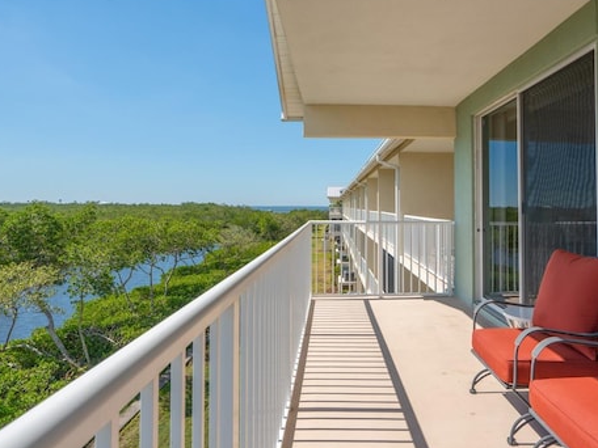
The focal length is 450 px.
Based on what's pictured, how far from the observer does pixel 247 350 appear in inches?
65.6

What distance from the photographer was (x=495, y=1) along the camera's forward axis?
309 centimetres

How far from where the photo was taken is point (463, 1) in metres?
3.10

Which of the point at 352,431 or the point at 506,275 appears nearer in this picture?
the point at 352,431

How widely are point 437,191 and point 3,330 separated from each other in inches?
491

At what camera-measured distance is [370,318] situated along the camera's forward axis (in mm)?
5171

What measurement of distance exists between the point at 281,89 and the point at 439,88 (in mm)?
2006

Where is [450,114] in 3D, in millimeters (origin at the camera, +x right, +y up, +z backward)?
(2059, 1483, -6049)

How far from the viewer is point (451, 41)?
12.5 ft

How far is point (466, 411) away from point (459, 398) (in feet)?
0.61

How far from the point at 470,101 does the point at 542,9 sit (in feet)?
7.63

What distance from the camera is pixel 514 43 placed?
3.83m

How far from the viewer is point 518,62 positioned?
4.16 meters

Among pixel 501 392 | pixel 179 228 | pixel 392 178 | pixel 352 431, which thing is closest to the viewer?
pixel 352 431

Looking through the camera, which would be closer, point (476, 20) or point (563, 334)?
point (563, 334)

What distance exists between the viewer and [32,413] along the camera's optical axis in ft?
1.76

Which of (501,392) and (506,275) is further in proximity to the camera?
(506,275)

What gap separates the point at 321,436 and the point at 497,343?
1.25m

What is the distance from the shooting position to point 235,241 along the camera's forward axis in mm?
27733

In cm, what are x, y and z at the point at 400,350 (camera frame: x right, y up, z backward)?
(91, -113, -396)

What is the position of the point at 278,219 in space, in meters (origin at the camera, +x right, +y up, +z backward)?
(-1.44, 0.32, -34.05)

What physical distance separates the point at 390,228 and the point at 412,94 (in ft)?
17.0

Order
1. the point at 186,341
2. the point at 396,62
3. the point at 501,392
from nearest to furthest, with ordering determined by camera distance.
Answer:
the point at 186,341 < the point at 501,392 < the point at 396,62
